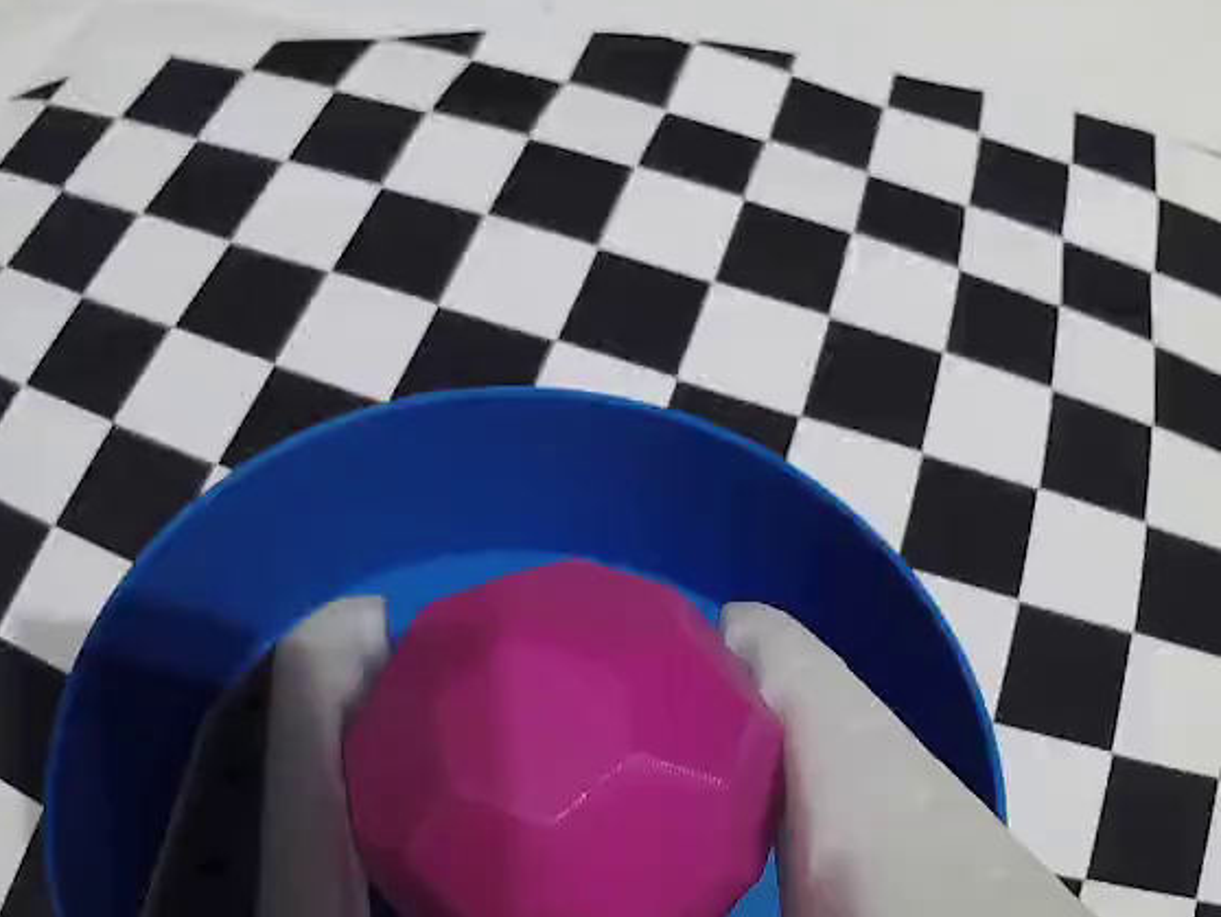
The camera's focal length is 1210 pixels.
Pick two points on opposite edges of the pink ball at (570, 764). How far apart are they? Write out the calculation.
True size ≈ 3.5 cm
Endpoints: (344, 764), (780, 764)
Apparent size = 780 - 344 = 436 px
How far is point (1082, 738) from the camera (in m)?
0.159
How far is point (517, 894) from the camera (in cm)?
8.0
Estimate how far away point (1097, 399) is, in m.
0.191
